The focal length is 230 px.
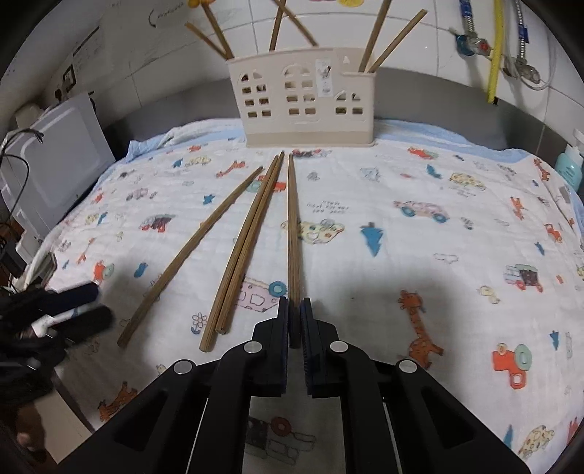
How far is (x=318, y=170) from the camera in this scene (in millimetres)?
242

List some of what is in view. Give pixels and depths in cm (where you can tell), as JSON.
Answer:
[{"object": "single chopstick", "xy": [189, 248], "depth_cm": 18.5}, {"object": "cream house-shaped utensil holder", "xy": [303, 98], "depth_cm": 24.1}, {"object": "white appliance", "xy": [55, 157]}, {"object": "cartoon-print cloth", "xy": [420, 255], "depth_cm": 15.1}, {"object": "teal bottle", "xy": [569, 164]}, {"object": "yellow hose", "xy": [496, 49]}]

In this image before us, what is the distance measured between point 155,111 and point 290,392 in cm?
57.3

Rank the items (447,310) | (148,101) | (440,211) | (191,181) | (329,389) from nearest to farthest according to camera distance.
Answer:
(329,389)
(447,310)
(440,211)
(191,181)
(148,101)

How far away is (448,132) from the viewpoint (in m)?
0.302

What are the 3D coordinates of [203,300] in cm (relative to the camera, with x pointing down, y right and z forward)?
(3.8, -6.3, 15.0)

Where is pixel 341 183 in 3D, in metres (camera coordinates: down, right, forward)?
(-0.066, 0.051, 0.220)

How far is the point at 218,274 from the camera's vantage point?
0.164 meters

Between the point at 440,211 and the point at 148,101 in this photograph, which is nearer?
the point at 440,211

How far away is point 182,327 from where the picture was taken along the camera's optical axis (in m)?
0.137

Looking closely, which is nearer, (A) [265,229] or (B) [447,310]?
(B) [447,310]

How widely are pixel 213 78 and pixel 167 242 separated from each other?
370 millimetres

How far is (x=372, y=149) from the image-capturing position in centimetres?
27.1

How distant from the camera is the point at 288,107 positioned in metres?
0.254

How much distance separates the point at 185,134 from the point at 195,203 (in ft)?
0.870

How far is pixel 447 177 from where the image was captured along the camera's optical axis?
21.5 cm

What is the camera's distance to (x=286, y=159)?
27.0 cm

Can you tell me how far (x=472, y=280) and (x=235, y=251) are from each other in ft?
0.615
